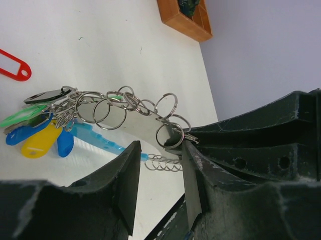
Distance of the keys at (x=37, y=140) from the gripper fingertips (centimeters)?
11.5

